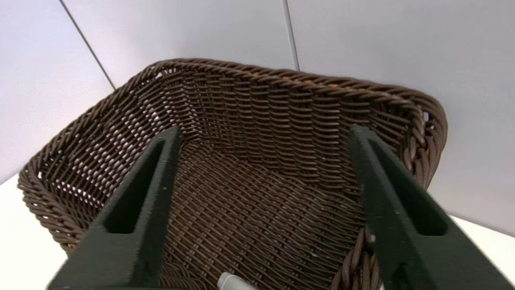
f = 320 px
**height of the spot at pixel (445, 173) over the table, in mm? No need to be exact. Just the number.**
44

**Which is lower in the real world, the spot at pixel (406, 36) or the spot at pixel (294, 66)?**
spot at pixel (294, 66)

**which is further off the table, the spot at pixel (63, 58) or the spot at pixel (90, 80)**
spot at pixel (63, 58)

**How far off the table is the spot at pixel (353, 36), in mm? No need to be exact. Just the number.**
141

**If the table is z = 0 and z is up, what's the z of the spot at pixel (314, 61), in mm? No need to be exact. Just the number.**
121

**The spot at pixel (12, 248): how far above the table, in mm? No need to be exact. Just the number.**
0

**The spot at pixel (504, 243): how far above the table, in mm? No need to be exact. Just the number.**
0

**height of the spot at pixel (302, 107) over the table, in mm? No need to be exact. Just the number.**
89

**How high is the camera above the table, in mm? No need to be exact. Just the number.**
234

